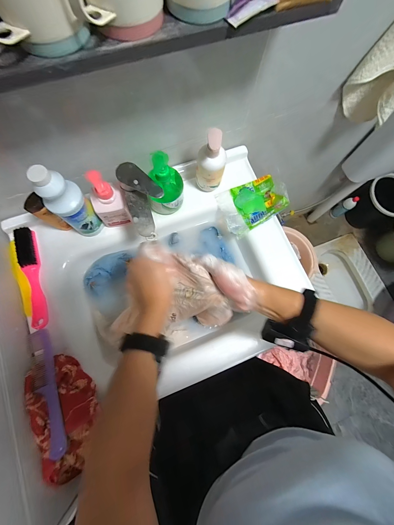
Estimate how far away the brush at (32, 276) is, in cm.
48.0
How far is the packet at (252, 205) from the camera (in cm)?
54.7
